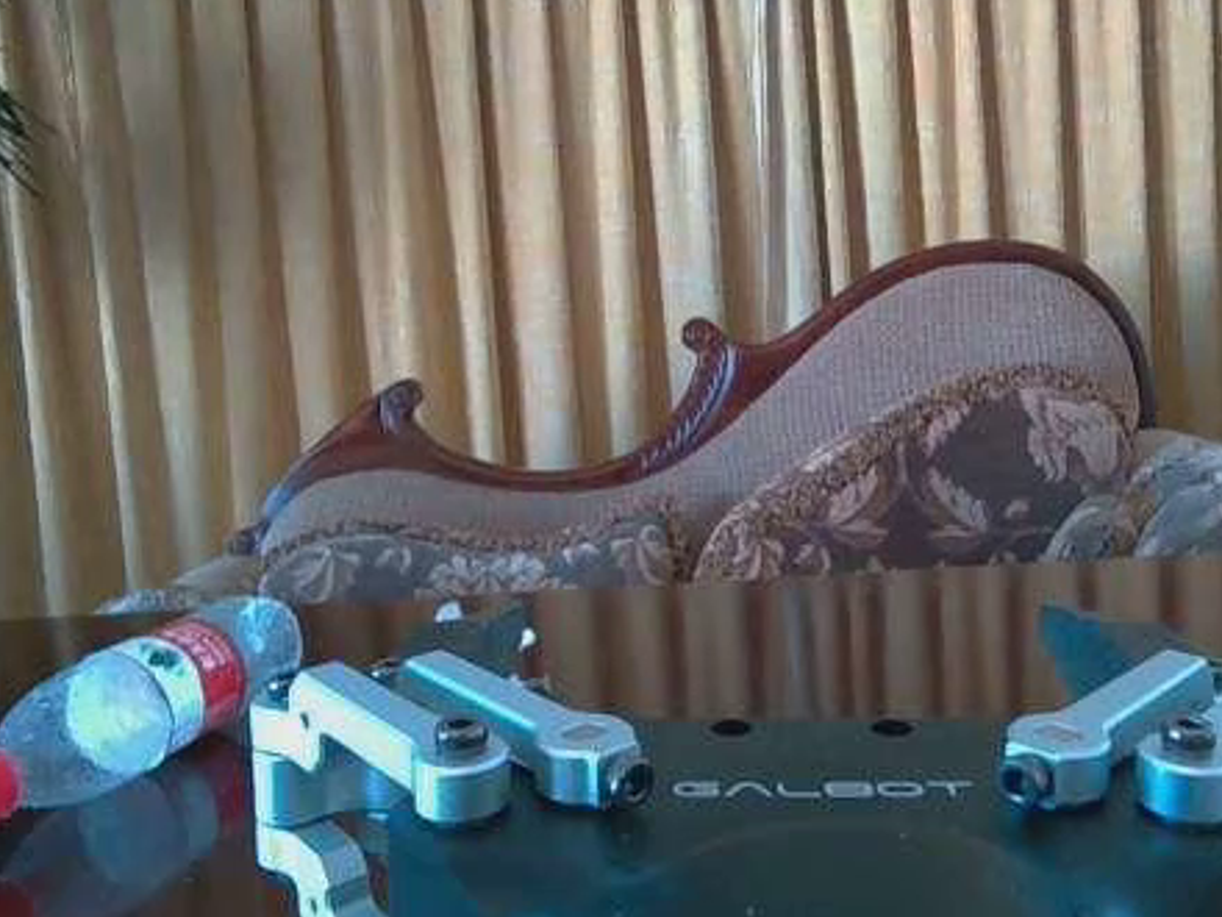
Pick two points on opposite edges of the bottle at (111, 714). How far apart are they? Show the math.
Actual size ~ 6.0 cm
Opposite edges: (84, 662), (141, 770)
Size in pixels = sqrt((141 - 84)**2 + (770 - 662)**2) = 122 px
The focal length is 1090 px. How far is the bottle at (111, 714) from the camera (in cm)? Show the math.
Distance from the camera = focal length * actual size / size in pixels = 1090 * 6.0 / 122 = 53.6 cm
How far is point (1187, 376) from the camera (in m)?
2.542
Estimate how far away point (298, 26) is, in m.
2.497
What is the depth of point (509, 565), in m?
1.777
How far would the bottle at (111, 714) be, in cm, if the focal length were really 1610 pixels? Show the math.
Distance from the camera = focal length * actual size / size in pixels = 1610 * 6.0 / 122 = 79.2 cm
